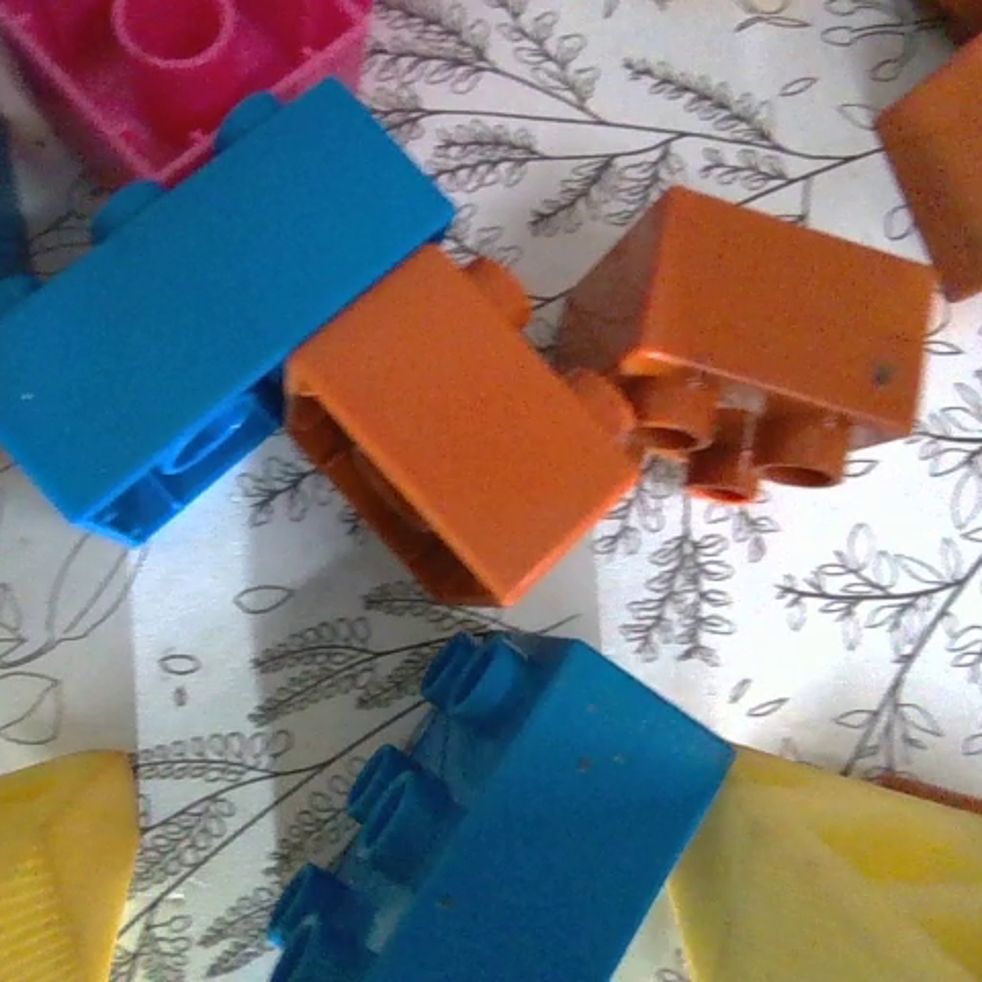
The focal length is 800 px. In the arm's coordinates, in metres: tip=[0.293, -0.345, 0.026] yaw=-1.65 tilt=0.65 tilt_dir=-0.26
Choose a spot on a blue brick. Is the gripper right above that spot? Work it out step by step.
Blue brick: pixel (537, 809)
Spot straight below the gripper: (394, 783)
Error right in the image ~ 0.010 m
Error up in the image ~ 0.001 m
Image right, in the arm's axes = (cos(yaw), sin(yaw)) = (cos(-1.65), sin(-1.65)) = (-0.079, -0.997)
Image up, in the arm's axes = (-sin(yaw), cos(yaw)) = (0.997, -0.079)
Move = error right * image right + error up * image up = 0.010 * (-0.079, -0.997) + 0.001 * (0.997, -0.079) = (0.000, -0.010) m
Target = tip + move = (0.293, -0.345) + (0.000, -0.010) = (0.293, -0.355) m
Distance to move = sqrt(0.000**2 + (-0.010)**2) = 0.010 m
Lined up (within 0.02 m)? 0.010 < 0.02, so yes
